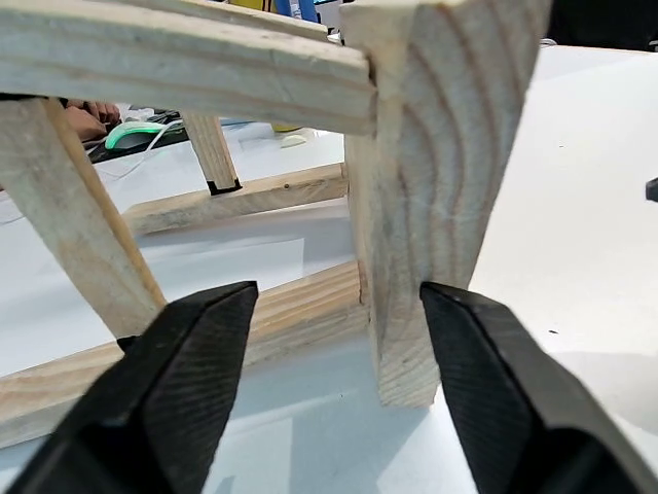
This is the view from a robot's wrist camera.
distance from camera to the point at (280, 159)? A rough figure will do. 16 in
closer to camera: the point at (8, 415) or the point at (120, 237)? the point at (120, 237)
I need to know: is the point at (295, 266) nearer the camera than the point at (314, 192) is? yes
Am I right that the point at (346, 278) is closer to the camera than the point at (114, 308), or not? no
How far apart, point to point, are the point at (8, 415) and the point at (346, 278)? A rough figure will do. 7 in
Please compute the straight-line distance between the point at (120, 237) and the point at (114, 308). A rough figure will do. 1 in
